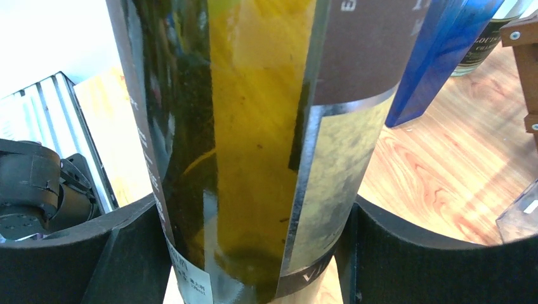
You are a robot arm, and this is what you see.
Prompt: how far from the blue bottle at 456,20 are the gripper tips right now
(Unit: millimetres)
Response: Approximately 245 mm

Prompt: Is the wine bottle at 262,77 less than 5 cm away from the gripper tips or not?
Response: No

